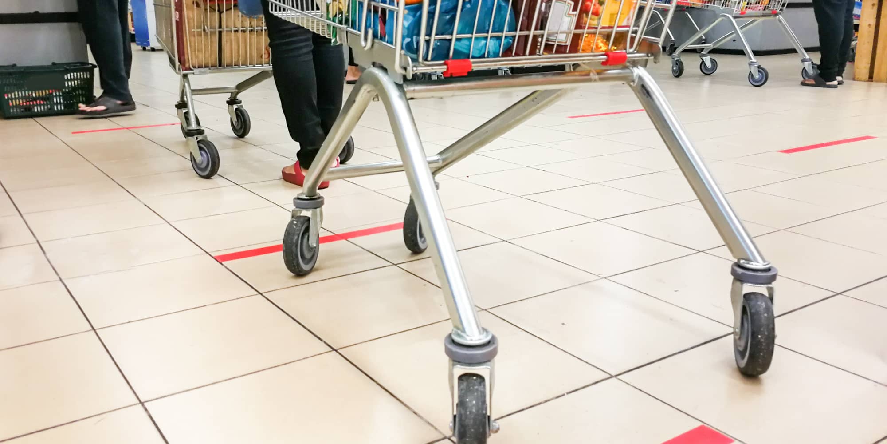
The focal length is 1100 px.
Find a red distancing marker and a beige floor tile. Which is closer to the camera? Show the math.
Red distancing marker: at (323, 239), depth ≈ 247.7 cm
Beige floor tile: at (429, 368), depth ≈ 187.0 cm
Comparison: 187.0 < 247.7
Closer to the camera: beige floor tile
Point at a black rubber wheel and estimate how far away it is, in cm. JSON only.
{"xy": [755, 335], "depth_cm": 179.8}
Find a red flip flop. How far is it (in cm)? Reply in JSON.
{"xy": [300, 175], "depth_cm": 294.4}
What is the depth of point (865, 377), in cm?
184.5
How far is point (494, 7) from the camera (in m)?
1.715
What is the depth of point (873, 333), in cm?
198.8
